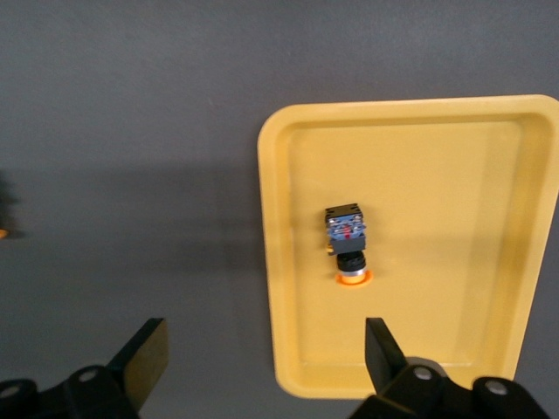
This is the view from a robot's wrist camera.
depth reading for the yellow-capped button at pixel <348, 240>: 319mm.
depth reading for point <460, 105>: 277mm.
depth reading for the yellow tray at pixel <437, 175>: 324mm.
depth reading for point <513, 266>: 337mm.
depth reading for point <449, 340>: 389mm.
